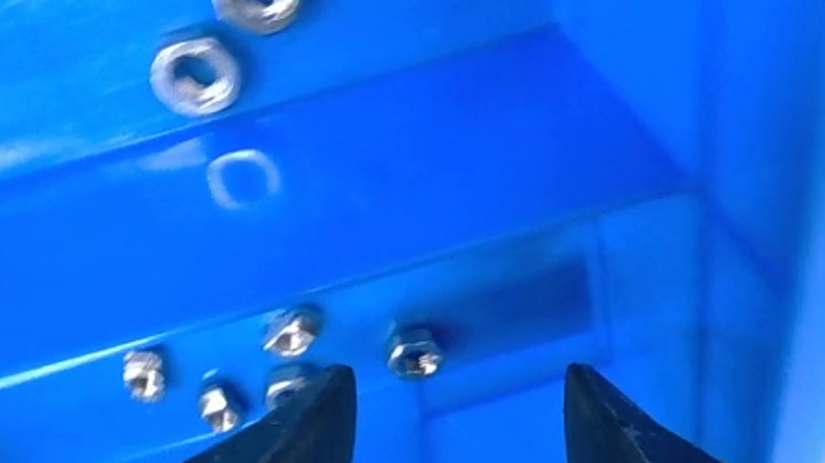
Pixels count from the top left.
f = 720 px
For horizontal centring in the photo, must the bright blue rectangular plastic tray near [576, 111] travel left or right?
left
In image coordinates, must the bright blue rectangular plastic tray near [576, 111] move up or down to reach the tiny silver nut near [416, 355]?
down
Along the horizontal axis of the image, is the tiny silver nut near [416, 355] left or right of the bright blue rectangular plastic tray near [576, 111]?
left
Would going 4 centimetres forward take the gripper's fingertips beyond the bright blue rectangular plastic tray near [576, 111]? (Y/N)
Y
